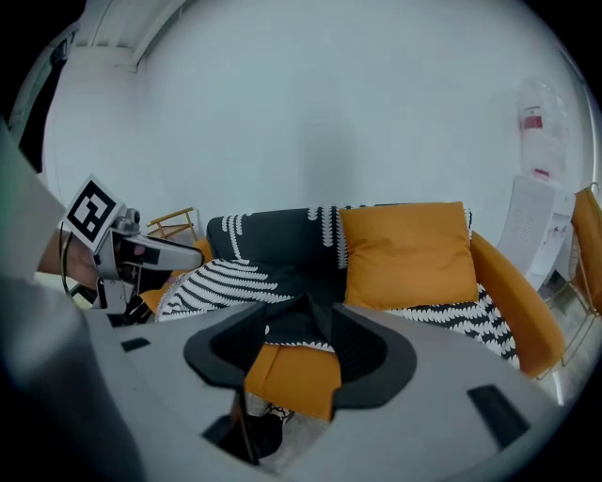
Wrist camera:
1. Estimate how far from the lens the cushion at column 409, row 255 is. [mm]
381
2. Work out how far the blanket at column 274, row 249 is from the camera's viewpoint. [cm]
75.4
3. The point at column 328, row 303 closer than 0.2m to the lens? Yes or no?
no
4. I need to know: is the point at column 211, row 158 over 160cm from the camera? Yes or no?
no
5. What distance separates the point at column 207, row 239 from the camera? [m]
0.907
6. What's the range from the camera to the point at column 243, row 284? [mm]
637
